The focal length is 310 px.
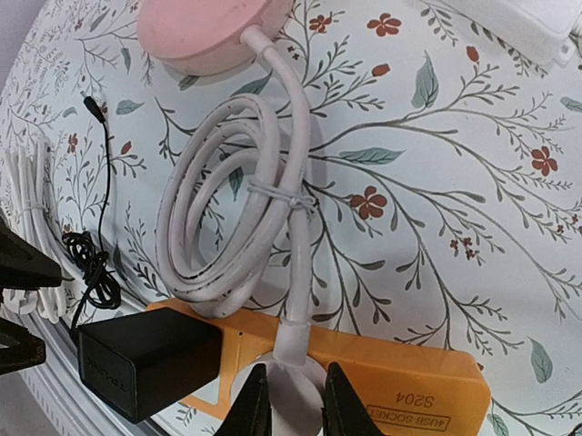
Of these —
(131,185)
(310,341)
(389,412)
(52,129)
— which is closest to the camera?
(389,412)

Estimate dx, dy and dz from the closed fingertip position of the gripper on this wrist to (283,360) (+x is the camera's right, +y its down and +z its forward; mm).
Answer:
(-4, -4, 4)

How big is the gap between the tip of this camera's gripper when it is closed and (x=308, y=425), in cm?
1.9

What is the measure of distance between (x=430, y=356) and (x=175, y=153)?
0.17 meters

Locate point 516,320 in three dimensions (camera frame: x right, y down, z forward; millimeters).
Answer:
(100, 47, 109)

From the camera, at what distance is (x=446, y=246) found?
0.404ft

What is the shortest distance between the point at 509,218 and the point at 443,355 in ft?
0.22

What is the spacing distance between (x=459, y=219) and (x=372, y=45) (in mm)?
96

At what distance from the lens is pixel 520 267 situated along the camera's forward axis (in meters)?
0.11

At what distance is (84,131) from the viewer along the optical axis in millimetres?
212

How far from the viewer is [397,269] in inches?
5.10

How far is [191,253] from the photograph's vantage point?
0.14 m

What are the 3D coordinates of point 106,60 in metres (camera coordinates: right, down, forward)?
(-0.161, -0.135, 0.212)

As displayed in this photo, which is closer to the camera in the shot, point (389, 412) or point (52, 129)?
point (389, 412)

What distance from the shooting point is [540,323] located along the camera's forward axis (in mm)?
104

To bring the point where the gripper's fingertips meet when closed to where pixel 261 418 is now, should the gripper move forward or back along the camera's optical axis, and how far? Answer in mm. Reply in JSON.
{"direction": "back", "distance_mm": 24}

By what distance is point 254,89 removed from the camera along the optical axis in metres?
0.16

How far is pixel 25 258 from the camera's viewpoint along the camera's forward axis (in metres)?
0.09

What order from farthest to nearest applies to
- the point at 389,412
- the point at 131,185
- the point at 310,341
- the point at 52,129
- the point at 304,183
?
the point at 52,129, the point at 131,185, the point at 304,183, the point at 310,341, the point at 389,412

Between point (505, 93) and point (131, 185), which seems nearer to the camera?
point (505, 93)

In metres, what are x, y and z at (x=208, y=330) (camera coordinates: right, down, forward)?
(-0.034, 0.046, 0.116)

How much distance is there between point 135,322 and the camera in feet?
0.34

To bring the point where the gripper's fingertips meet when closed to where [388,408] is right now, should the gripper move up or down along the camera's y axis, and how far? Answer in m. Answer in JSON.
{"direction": "down", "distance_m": 0.019}

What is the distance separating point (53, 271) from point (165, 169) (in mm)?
94

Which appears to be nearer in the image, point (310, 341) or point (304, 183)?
point (310, 341)

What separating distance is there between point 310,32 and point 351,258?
123 mm
